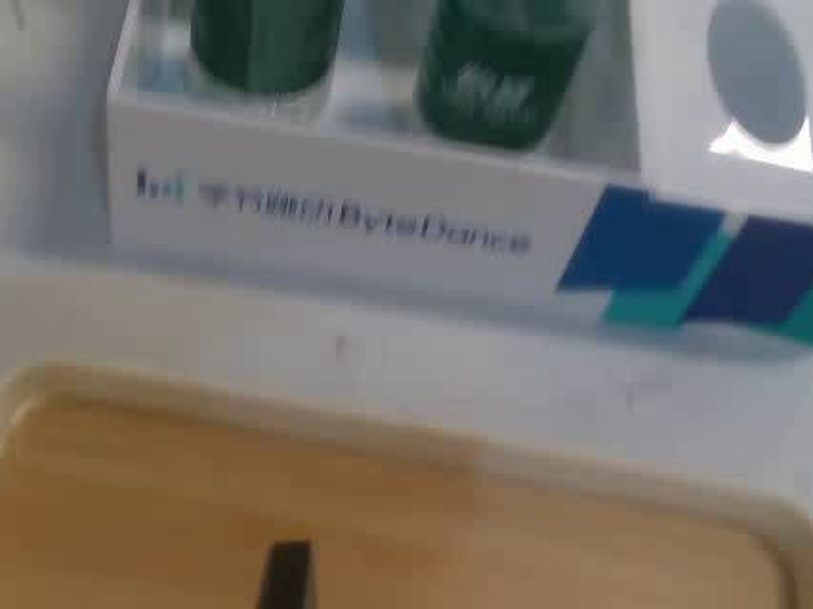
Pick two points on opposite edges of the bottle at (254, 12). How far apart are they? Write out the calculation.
True size ≈ 5.6 cm
Opposite edges: (193, 11), (340, 14)
Size in pixels = √((340 − 193)² + (14 − 11)²) = 147 px
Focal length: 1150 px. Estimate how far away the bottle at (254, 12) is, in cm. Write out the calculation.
Distance = focal length × true size ÷ size in pixels = 1150 × 5.6 ÷ 147 = 43.8 cm
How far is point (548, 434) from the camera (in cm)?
44.5
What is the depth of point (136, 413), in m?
0.415
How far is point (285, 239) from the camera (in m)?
0.447
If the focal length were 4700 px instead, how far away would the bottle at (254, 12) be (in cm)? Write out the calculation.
Distance = focal length × true size ÷ size in pixels = 4700 × 5.6 ÷ 147 = 179.0 cm
